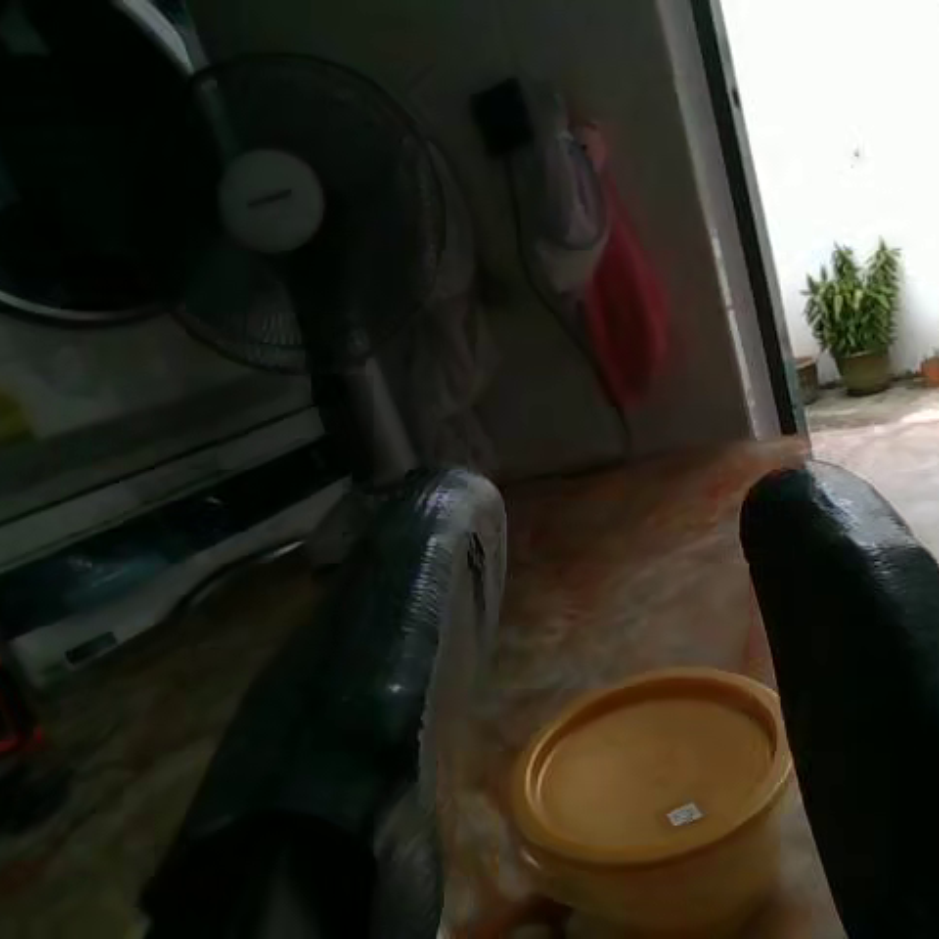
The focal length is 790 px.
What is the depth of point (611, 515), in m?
0.824
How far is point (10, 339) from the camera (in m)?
0.980
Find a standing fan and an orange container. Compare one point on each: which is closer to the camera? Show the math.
Standing fan: at (306, 214), depth ≈ 81.1 cm
Orange container: at (656, 785), depth ≈ 34.3 cm
Compare the depths: 34.3 < 81.1
Answer: orange container
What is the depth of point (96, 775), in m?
0.594
